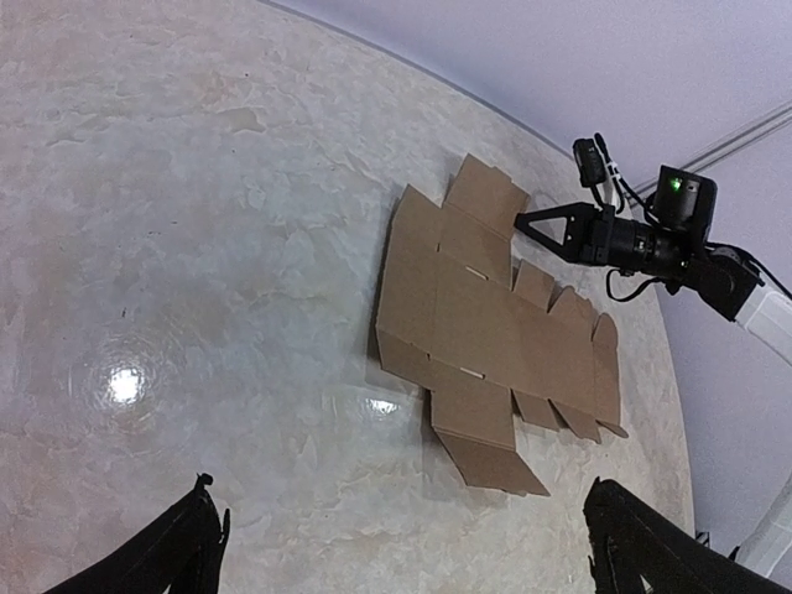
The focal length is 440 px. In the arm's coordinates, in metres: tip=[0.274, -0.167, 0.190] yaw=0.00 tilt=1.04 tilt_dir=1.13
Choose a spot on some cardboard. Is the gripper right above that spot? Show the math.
Cardboard: at (483, 339)
Spot straight below the gripper: (222, 492)
Gap right in the picture ≈ 0.224 m
Gap up in the picture ≈ 0.140 m
Picture right, in the arm's axes = (cos(yaw), sin(yaw)) = (cos(0.00), sin(0.00)) = (1.000, 0.000)
Picture up, in the arm's axes = (-sin(yaw), cos(yaw)) = (0.000, 1.000)
Move = gap right * picture right + gap up * picture up = 0.224 * (1.000, 0.000) + 0.140 * (0.000, 1.000) = (0.224, 0.140) m
New position = tip + move = (0.274, -0.167) + (0.224, 0.140) = (0.498, -0.027) m
Length of the move = sqrt(0.224^2 + 0.140^2) = 0.264 m
Lined up (within 0.02 m)? 0.264 >= 0.02, so no
